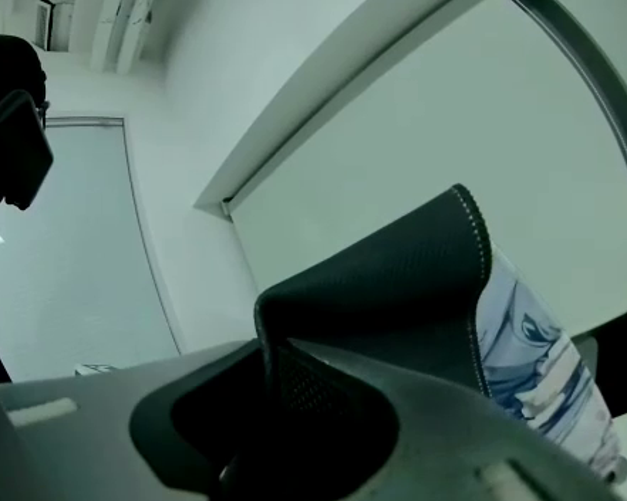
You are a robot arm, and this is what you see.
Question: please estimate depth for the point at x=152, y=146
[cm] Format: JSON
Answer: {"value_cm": 70.8}

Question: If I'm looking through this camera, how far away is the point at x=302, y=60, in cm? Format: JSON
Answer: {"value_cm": 43.6}

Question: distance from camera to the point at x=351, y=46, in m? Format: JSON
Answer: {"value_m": 0.391}

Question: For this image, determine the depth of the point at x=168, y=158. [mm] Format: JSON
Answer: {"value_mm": 749}

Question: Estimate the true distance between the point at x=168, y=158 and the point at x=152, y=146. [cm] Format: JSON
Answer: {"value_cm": 9.1}

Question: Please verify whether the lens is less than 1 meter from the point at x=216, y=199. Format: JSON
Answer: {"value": true}

